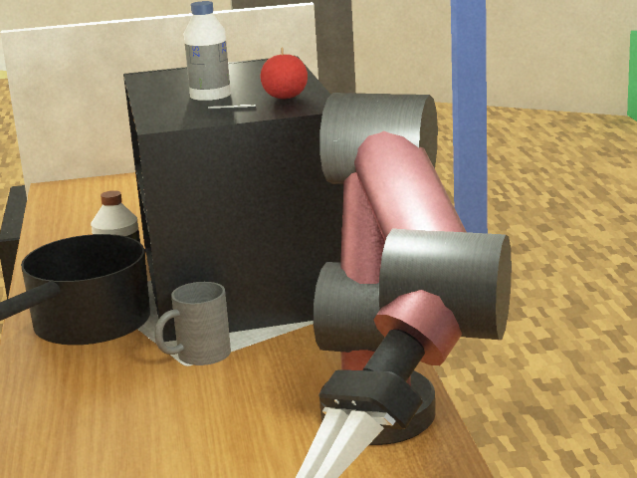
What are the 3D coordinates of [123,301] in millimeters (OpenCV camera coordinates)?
(-264, 84, 1620)

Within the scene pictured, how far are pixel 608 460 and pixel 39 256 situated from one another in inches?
53.31

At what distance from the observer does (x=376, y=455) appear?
131.9cm

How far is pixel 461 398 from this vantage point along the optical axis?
2769 millimetres

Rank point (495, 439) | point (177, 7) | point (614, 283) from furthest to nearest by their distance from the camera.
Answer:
point (177, 7) → point (614, 283) → point (495, 439)

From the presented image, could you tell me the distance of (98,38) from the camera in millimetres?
2195

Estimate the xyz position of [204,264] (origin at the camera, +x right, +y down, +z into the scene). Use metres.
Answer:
(-0.151, 0.034, 1.582)

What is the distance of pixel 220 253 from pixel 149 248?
0.355 m

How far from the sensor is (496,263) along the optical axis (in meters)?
1.099

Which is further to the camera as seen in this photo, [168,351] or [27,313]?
[27,313]

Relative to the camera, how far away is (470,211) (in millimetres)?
3263

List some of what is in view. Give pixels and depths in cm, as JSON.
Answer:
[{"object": "bottle", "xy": [206, 54], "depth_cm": 161.6}, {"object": "mug", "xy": [197, 324], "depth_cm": 152.0}]

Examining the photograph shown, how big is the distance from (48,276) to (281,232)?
1.213 ft

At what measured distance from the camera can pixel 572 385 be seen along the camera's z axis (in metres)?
2.794

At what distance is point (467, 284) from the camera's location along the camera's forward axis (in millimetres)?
1100

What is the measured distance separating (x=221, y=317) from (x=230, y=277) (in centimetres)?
8.0

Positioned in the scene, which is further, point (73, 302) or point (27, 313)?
point (27, 313)

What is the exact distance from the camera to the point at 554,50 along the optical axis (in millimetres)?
4801
